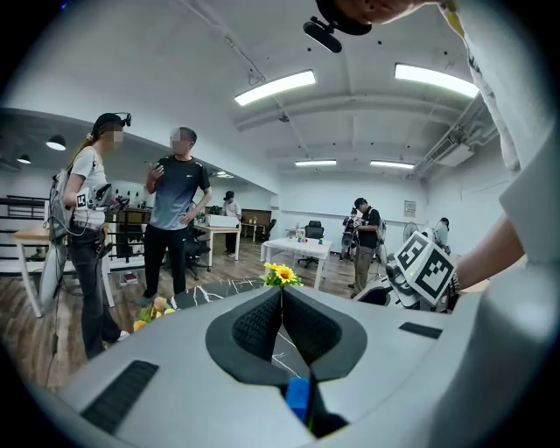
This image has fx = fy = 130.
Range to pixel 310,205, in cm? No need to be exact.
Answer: Looks like 532 cm.
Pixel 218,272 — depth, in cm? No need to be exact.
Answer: Somewhere near 228 cm.
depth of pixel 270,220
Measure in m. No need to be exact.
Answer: The camera is 6.08 m from pixel 270,220.
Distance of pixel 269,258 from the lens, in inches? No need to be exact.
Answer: Around 73 in.
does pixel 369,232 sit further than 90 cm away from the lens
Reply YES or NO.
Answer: YES
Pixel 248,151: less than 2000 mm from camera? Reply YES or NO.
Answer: NO
